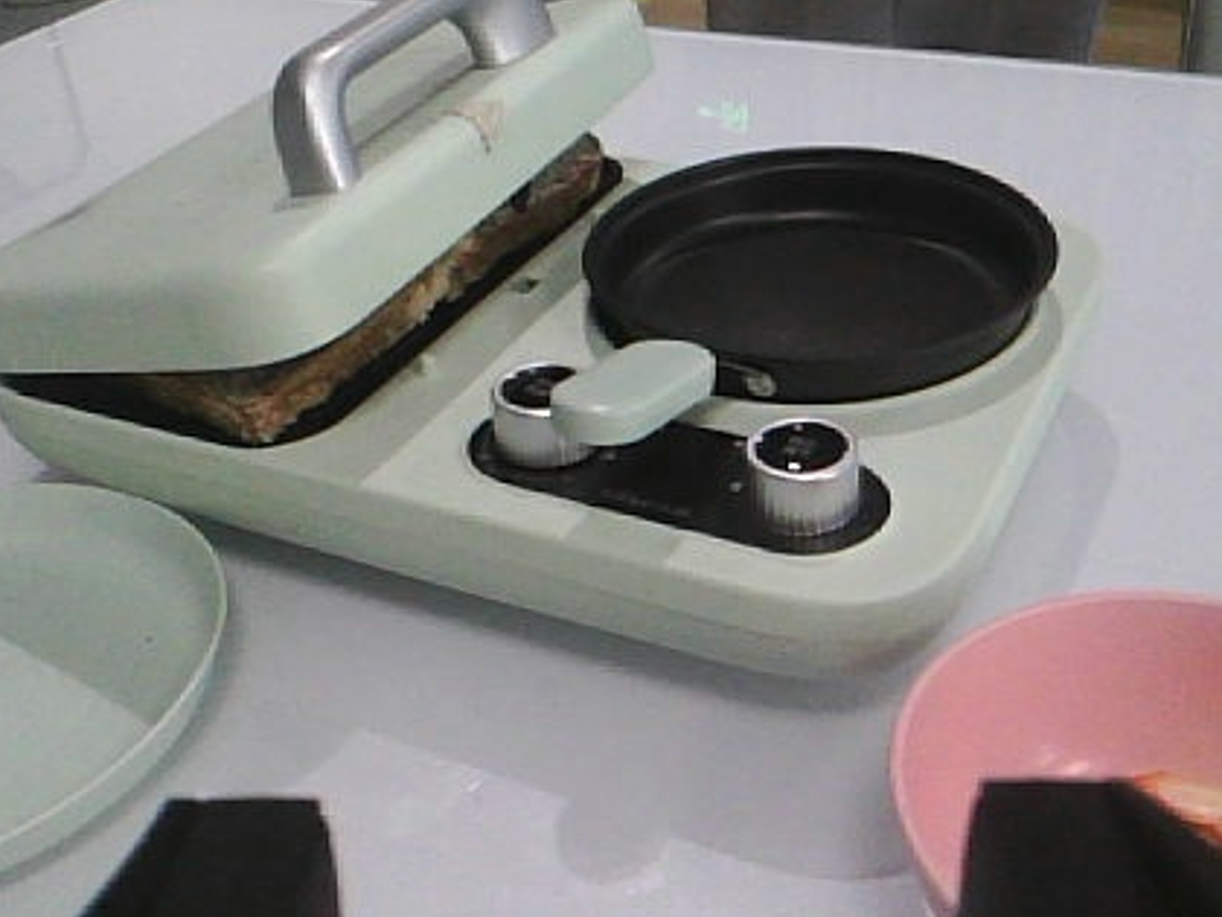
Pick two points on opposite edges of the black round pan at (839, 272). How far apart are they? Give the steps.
Real span ≈ 15.6 cm
Edge pixels: (586, 275), (1048, 275)
Span in pixels = 1048 - 586 = 462 px
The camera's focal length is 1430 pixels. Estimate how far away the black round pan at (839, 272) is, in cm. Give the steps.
Distance from the camera = focal length × real span / span in pixels = 1430 × 15.6 / 462 = 48.3 cm
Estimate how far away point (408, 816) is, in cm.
40.6
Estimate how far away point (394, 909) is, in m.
0.380
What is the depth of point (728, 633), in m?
0.399
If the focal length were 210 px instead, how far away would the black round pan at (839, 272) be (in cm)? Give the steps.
Distance from the camera = focal length × real span / span in pixels = 210 × 15.6 / 462 = 7.1 cm
